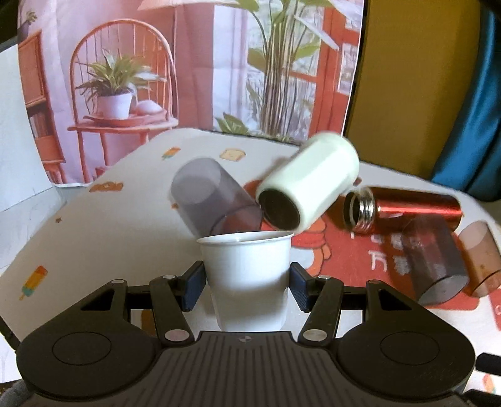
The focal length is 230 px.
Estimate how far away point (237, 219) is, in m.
0.214
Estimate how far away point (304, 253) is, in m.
0.251
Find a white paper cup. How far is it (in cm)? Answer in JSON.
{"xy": [246, 266], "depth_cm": 11.6}
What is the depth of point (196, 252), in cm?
24.2
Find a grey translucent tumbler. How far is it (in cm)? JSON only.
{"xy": [214, 205], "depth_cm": 21.4}
